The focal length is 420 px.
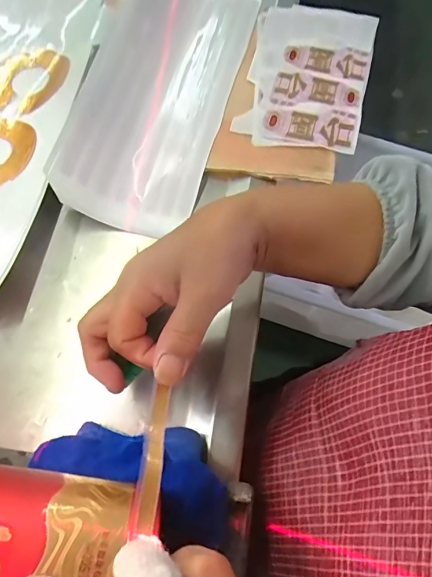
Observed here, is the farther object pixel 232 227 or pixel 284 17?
pixel 284 17

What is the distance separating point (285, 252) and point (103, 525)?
0.19 m

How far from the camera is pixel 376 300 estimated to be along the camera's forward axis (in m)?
0.32

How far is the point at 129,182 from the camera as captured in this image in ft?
1.27

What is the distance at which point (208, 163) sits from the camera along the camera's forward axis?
0.41m

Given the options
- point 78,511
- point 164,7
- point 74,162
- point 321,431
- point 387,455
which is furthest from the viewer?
point 164,7

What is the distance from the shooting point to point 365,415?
0.25 metres

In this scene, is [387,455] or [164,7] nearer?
[387,455]

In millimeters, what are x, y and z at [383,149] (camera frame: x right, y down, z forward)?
(389, -320, 1003)

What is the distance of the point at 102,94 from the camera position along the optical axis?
0.42 meters

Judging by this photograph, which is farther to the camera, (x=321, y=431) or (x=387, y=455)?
(x=321, y=431)

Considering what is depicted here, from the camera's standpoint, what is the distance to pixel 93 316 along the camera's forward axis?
266 millimetres

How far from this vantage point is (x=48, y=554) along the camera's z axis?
0.582 ft

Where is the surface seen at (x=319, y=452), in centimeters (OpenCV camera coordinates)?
(7.1, 11.2, 28.4)

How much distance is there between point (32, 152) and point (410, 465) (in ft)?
1.29

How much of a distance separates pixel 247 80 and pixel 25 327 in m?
0.33

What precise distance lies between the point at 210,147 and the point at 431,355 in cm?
27.9

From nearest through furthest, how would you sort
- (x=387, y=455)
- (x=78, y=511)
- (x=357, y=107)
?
(x=78, y=511)
(x=387, y=455)
(x=357, y=107)

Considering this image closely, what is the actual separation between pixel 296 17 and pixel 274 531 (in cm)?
50.5

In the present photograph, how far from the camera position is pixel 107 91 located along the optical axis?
426mm

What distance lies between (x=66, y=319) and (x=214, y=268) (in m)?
0.17

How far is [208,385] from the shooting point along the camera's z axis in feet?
1.13

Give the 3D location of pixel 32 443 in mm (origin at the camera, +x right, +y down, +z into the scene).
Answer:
(-136, 115, 309)
